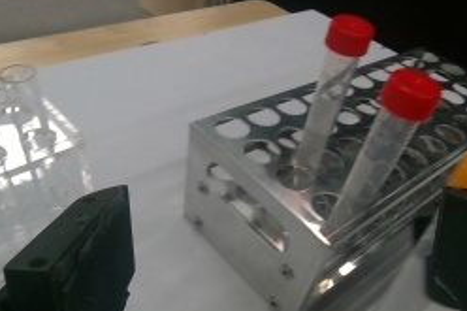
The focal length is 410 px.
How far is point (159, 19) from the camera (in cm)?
53.4
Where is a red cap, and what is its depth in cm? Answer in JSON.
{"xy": [351, 34], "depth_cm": 18.5}
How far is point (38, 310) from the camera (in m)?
0.065
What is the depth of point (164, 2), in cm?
203.9
